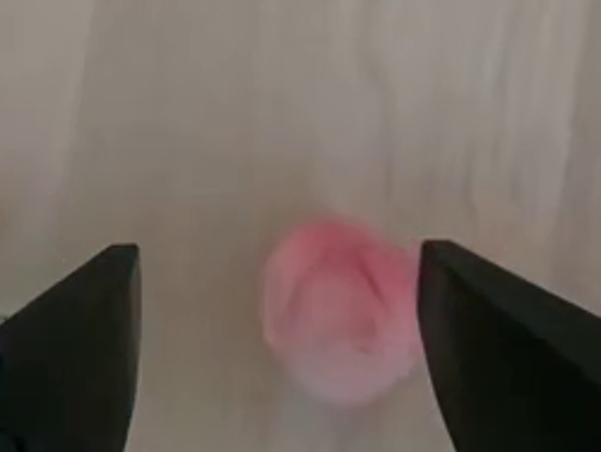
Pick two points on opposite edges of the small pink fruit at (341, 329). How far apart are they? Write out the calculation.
Real size: about 3.1 cm
Edges: (341, 219), (341, 405)
Apparent size = 405 - 219 = 186 px
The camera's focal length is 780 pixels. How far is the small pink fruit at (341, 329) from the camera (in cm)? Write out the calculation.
Depth = focal length * real size / apparent size = 780 * 3.1 / 186 = 13.0 cm
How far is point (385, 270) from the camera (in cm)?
12.7
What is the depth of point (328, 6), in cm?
15.3
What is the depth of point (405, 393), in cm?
14.6
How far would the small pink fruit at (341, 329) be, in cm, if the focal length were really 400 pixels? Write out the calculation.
Depth = focal length * real size / apparent size = 400 * 3.1 / 186 = 6.7 cm
